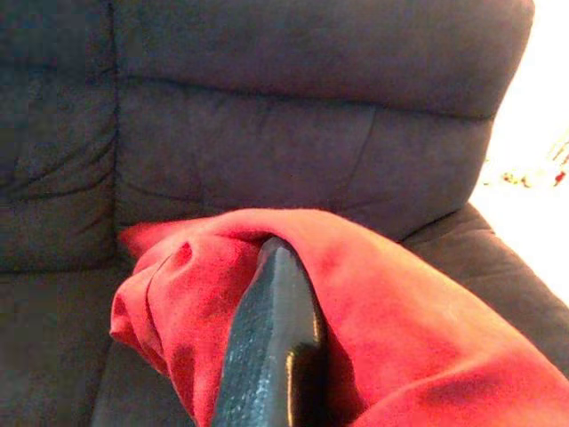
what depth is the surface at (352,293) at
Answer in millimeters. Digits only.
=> 67
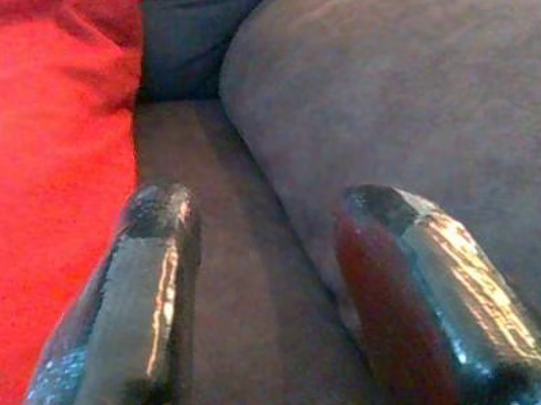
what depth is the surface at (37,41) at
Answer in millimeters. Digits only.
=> 407
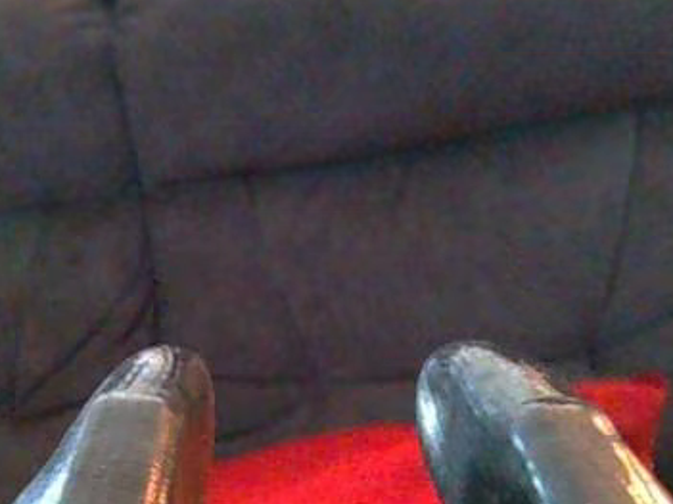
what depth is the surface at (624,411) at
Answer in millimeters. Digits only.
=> 545
